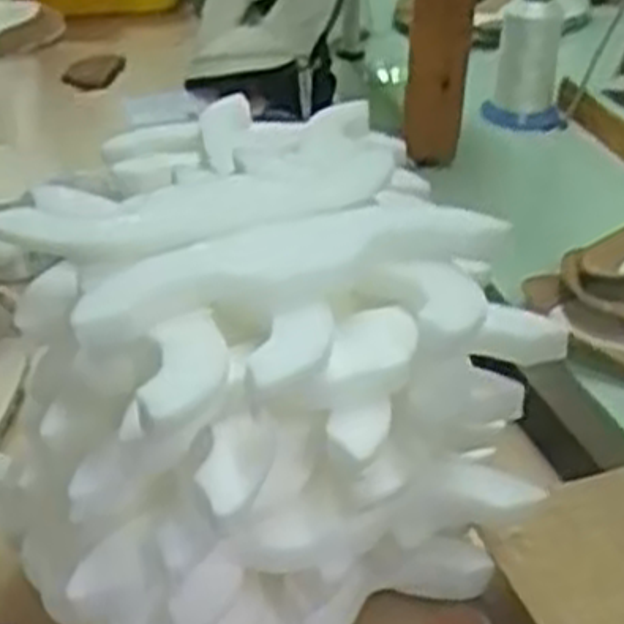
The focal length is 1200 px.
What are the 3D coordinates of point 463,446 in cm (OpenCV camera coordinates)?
(7.2, 6.4, 56.9)

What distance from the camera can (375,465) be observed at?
1.643 ft

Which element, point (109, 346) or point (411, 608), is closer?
point (109, 346)

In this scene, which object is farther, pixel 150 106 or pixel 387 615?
pixel 150 106

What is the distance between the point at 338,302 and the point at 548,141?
0.50m

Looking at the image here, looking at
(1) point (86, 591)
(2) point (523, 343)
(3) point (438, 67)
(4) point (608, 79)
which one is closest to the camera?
(1) point (86, 591)

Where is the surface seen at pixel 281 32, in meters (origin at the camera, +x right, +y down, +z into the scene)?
(-0.026, -0.240, 1.072)

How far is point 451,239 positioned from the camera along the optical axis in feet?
1.85

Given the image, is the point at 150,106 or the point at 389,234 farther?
the point at 150,106

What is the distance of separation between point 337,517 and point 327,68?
61.7 cm

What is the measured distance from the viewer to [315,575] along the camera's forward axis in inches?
20.48

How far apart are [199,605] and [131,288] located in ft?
0.47

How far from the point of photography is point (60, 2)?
123.4cm

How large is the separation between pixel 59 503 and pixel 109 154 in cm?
33.7

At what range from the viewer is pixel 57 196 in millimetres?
599

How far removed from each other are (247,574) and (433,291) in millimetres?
150

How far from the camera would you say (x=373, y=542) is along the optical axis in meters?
0.53

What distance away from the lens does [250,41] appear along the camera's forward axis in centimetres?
109.4

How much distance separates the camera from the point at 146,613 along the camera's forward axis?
50.9 cm

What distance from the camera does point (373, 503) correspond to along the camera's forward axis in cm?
51.1

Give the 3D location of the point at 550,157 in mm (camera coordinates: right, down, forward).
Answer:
(196, -126, 1001)

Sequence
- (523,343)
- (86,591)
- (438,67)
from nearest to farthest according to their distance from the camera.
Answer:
1. (86,591)
2. (523,343)
3. (438,67)

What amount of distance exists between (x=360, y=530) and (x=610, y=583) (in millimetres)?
137
